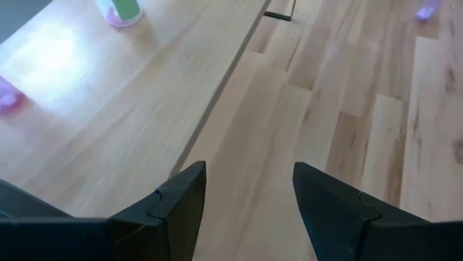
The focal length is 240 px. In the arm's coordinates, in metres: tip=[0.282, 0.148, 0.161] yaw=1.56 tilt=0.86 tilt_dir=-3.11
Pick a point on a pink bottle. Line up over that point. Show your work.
Pink bottle: pixel (11, 96)
Where the gripper would land: (250, 226)
Gap right in the picture ≈ -0.176 m
Gap up in the picture ≈ 0.070 m
Picture right, in the arm's axes = (cos(yaw), sin(yaw)) = (cos(1.56), sin(1.56)) = (0.011, 1.000)
Picture up, in the arm's axes = (-sin(yaw), cos(yaw)) = (-1.000, 0.011)
Move = gap right · picture right + gap up · picture up = -0.176 · (0.011, 1.000) + 0.070 · (-1.000, 0.011) = (-0.072, -0.175) m
Goal = tip + move = (0.282, 0.148) + (-0.072, -0.175) = (0.210, -0.027) m
Distance to move = √((-0.072)² + (-0.175)²) = 0.189 m
Lined up before moving (within 0.02 m)? 0.189 ≥ 0.02, so no
